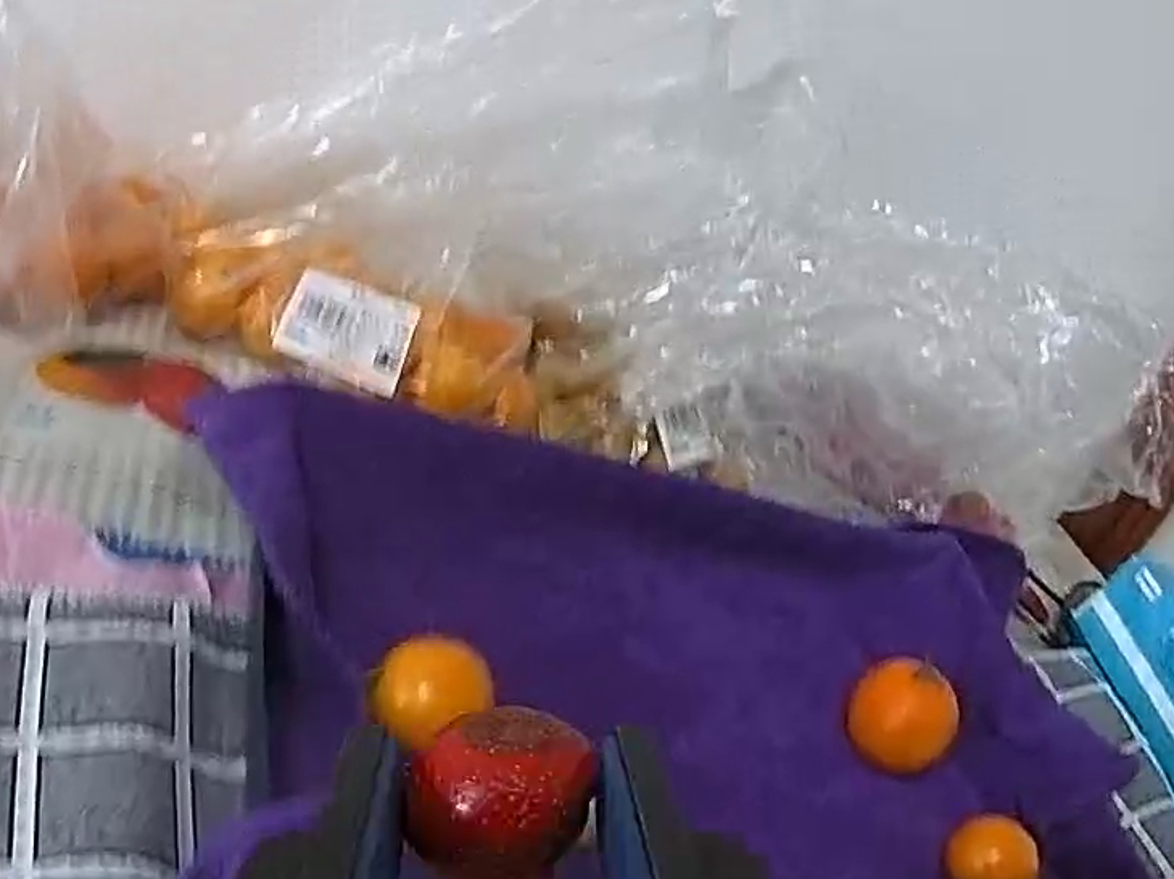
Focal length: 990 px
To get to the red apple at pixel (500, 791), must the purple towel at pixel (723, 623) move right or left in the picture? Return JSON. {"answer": "left"}
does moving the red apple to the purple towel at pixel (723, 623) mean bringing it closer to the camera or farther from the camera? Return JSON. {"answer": "farther"}
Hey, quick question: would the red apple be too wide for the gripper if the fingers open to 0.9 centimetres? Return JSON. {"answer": true}
